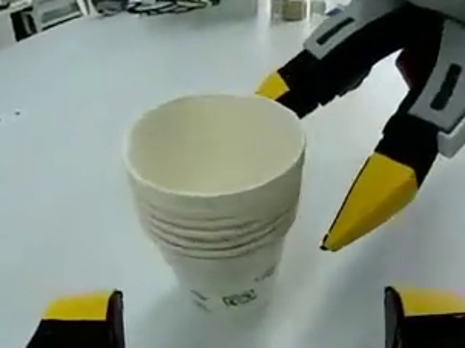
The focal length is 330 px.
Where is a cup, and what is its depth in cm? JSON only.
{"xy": [215, 163], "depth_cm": 15.9}
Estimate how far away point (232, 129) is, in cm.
15.6
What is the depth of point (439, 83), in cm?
12.9
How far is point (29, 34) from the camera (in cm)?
229.5
